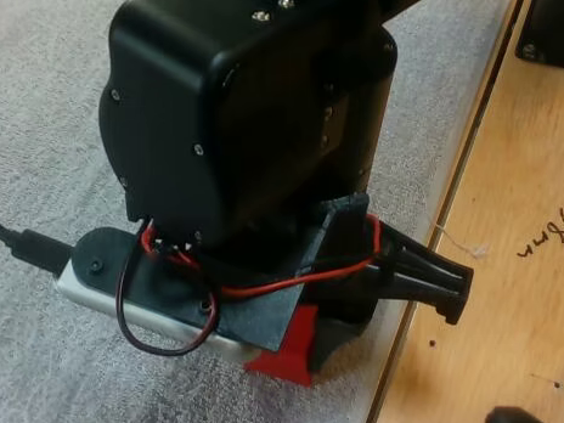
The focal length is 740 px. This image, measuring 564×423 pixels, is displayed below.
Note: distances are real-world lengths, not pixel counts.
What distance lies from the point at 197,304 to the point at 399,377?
0.177m

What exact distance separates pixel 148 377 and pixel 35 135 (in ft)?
0.677

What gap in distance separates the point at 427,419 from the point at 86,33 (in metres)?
0.386

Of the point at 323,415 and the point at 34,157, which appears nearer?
the point at 323,415

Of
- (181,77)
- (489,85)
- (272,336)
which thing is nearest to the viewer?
(181,77)

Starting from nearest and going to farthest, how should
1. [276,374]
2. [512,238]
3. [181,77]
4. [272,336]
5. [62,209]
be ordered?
[181,77] < [272,336] < [276,374] < [512,238] < [62,209]

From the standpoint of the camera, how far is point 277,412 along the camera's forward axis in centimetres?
38.7

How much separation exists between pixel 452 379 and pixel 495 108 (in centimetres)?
20.4

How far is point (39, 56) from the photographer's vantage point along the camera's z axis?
56.1 centimetres

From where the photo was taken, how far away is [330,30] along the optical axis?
0.684 feet

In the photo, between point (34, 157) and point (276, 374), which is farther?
point (34, 157)

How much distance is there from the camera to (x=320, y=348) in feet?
1.104

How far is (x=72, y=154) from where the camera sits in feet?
1.641

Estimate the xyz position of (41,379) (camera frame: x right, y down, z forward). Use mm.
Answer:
(-132, 93, 402)

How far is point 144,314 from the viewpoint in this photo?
253 millimetres

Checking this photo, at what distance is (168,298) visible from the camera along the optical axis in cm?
25.2

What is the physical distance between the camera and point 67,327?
0.421 m

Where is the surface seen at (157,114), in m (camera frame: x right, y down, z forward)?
(-0.033, -0.025, 0.196)

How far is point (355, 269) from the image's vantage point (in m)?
0.273

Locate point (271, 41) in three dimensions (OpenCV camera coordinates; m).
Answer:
(-0.003, -0.043, 0.189)

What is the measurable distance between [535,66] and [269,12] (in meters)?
0.383

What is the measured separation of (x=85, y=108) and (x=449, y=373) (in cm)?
30.9

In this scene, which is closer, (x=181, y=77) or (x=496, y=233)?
(x=181, y=77)
